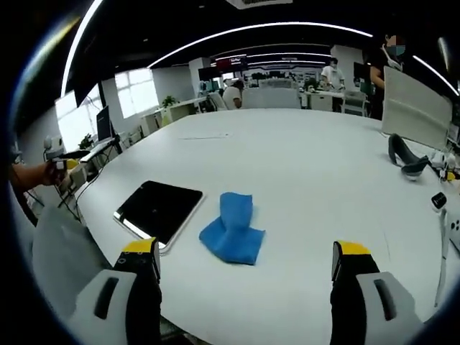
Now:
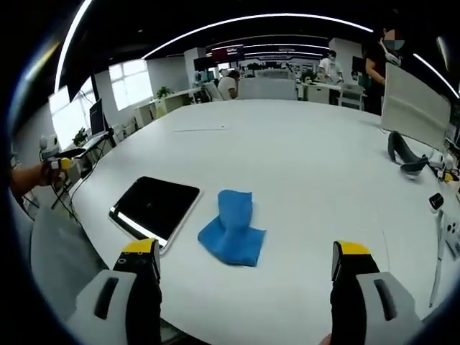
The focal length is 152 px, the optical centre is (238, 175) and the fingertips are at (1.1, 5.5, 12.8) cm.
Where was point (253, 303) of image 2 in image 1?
[251, 302]
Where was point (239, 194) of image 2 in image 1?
[240, 196]
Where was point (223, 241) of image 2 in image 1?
[224, 239]
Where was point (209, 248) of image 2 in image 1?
[209, 246]
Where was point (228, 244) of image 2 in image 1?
[229, 243]
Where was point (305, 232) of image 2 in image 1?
[304, 233]
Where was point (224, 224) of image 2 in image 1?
[225, 223]
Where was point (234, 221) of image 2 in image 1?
[235, 220]
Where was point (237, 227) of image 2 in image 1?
[237, 226]
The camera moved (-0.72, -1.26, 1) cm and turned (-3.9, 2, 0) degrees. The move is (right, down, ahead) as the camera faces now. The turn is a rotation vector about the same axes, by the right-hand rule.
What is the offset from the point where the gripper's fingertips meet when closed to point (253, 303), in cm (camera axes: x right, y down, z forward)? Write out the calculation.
In image 1: (251, 302)
Lens distortion: too large to triangulate
Estimated depth ≈ 13.4 cm
Right of the camera ≈ 1.8 cm
Down from the camera ≈ 15.6 cm
Offset = (right, down, depth) - fingertips = (1.8, 15.6, 13.4) - (1.1, 5.5, 12.8) = (0.7, 10.1, 0.6) cm
If I closed now, would that point be between the fingertips? no
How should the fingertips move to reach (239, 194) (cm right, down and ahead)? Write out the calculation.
In image 1: (240, 196)
Lens distortion: small
Without the rotation = (240, 196) rotated by (3.9, -2, 0) degrees = (235, 186)
Shift in y = 186 - 194 = -8 px, too small to triangulate
Estimated depth ≈ 25.2 cm
Right of the camera = (x - centre x) × depth / focal length = (239 - 238) × 25.2 / 152 = 0.2 cm
Down from the camera = (y - centre y) × depth / focal length = (194 - 175) × 25.2 / 152 = 3.1 cm
Offset = (right, down, depth) - fingertips = (0.2, 3.1, 25.2) - (1.1, 5.5, 12.8) = (-0.9, -2.4, 12.4) cm
If I closed now, would that point be between the fingertips? no
